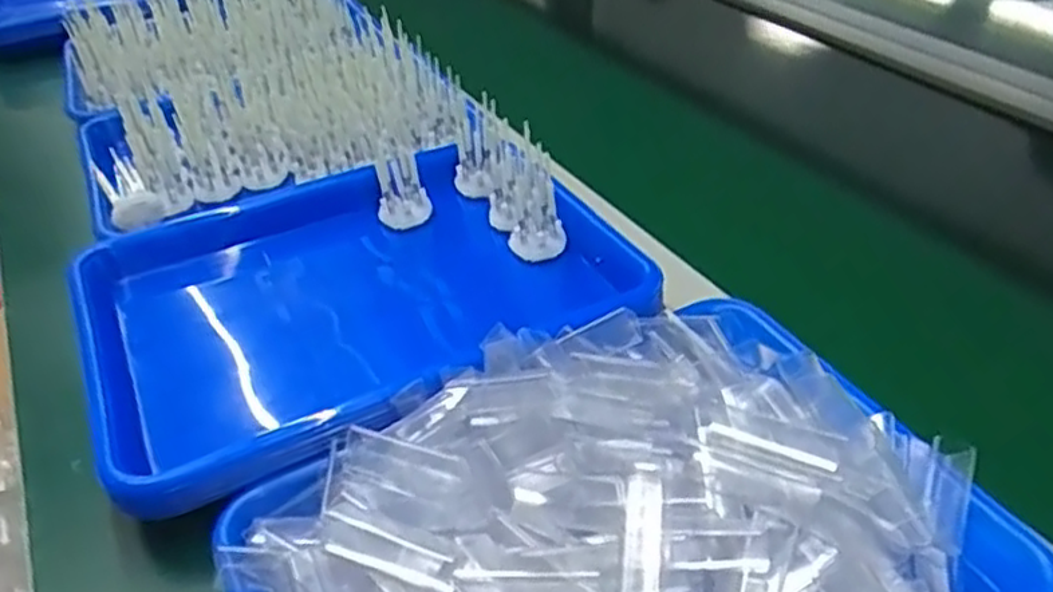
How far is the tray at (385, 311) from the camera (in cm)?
56.5
